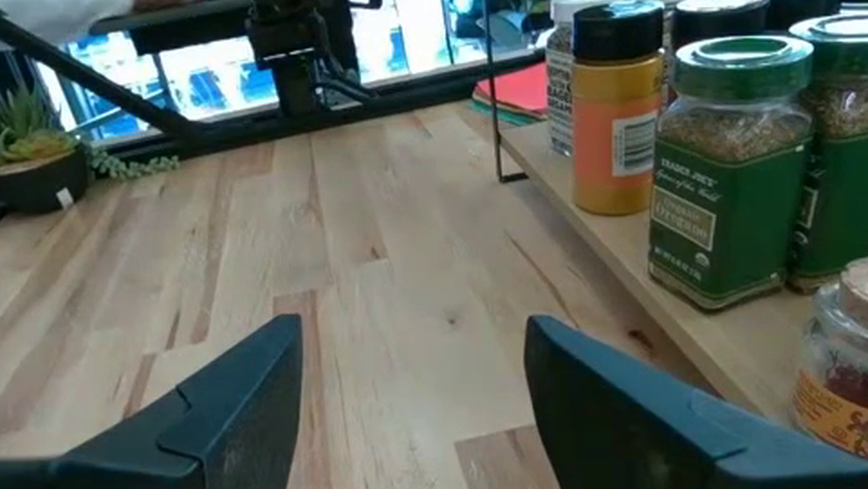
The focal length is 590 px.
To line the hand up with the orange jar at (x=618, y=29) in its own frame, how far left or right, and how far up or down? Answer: The in-plane displacement from the gripper axis to the orange jar at (x=618, y=29) amounts to 4.7 inches right and 2.1 inches up.
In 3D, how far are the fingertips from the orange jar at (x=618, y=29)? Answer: From the fingertips, the distance to the orange jar at (x=618, y=29) comes to 9.9 inches.
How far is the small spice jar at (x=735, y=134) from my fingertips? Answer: The straight-line distance between the gripper tips and the small spice jar at (x=735, y=134) is 7.0 inches.
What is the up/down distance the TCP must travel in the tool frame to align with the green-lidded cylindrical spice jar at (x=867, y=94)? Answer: In the gripper frame, the vertical correction needed to align with the green-lidded cylindrical spice jar at (x=867, y=94) is 1.2 inches up.
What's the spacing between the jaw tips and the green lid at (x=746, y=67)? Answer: The straight-line distance between the gripper tips and the green lid at (x=746, y=67) is 6.8 inches.
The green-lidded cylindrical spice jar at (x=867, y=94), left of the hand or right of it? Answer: Relative to my fingers, the green-lidded cylindrical spice jar at (x=867, y=94) is on my right.
